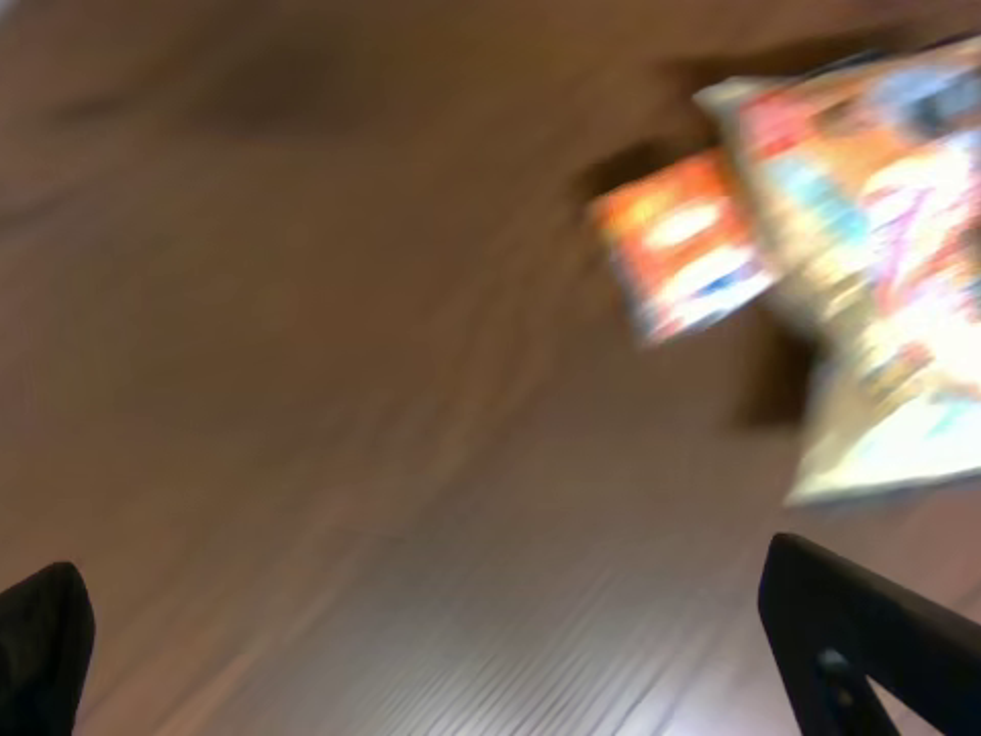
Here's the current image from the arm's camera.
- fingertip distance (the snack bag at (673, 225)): 29 centimetres.
